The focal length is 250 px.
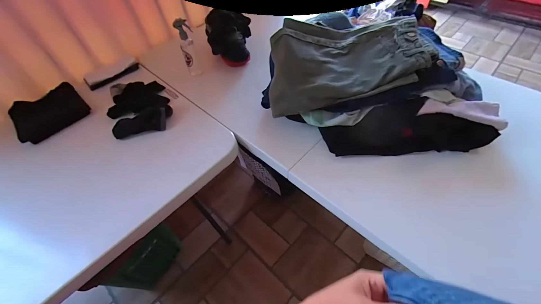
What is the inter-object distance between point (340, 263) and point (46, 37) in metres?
1.534

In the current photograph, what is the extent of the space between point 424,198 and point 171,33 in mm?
1234

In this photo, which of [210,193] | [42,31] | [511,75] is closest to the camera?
[42,31]

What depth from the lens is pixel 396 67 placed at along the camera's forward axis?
0.639 metres

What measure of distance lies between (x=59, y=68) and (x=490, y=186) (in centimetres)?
147.8

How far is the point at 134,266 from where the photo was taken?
943 mm

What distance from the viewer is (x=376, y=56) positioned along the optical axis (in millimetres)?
693

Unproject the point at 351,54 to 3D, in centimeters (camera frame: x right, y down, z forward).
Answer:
(24.0, -28.7, 73.3)

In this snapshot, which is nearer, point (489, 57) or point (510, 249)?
point (510, 249)

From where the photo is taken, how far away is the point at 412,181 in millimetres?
717

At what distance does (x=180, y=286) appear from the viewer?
1177mm

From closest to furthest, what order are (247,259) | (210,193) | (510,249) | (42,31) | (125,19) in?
(510,249) → (42,31) → (125,19) → (247,259) → (210,193)

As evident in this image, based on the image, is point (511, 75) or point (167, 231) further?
point (511, 75)

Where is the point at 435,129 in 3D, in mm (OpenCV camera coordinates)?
(428, -60, 645)

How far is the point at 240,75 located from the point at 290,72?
1.433ft

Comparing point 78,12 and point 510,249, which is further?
point 78,12

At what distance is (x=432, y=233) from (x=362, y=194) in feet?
0.683

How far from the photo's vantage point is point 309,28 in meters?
0.753

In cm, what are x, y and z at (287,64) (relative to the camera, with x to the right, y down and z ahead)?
(4.4, -23.4, 66.3)

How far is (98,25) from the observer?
3.161 ft

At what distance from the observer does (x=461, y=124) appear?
0.632m

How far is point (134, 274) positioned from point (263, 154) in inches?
28.71

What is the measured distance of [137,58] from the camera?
104.5cm
